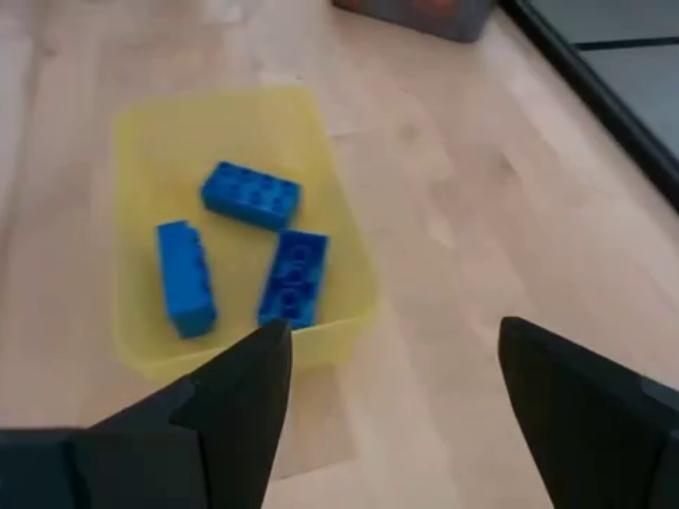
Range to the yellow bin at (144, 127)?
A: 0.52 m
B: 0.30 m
B
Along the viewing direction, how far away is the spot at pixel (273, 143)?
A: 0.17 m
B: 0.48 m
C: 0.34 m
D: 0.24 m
C
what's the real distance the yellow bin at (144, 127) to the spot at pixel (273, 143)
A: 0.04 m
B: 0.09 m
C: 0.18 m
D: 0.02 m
B
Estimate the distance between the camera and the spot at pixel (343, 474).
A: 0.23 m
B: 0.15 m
A
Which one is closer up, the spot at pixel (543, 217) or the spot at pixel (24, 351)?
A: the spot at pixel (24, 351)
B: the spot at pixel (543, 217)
A
